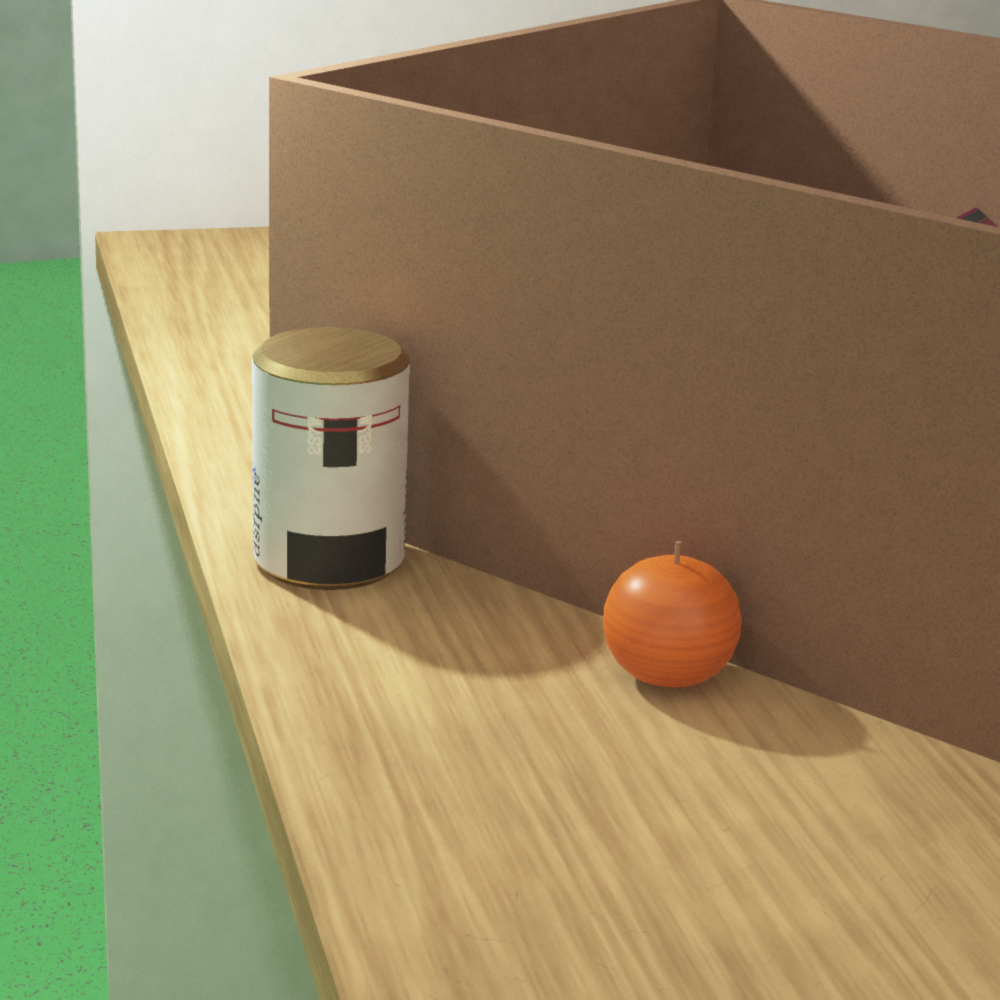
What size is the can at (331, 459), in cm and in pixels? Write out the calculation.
Actual size ~ 12.6 cm
Edges: (331, 327), (331, 589)
Size in the image = 589 - 327 = 262 px
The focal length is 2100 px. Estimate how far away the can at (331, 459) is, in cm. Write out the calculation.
Distance = focal length * actual size / size in the image = 2100 * 12.6 / 262 = 101.0 cm
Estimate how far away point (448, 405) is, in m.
1.013
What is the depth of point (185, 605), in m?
1.695
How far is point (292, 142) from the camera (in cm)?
102.8
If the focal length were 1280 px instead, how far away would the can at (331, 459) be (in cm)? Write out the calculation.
Distance = focal length * actual size / size in the image = 1280 * 12.6 / 262 = 61.6 cm
